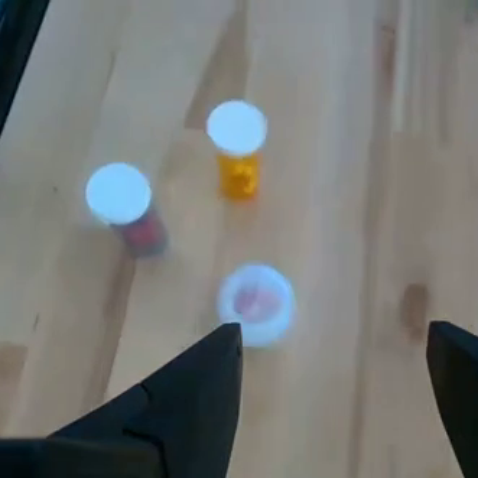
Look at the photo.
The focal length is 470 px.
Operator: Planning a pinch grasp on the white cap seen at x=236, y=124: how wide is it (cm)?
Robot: I'd put it at 2.7cm.
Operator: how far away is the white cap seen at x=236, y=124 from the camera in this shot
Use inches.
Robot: Its depth is about 8.5in.
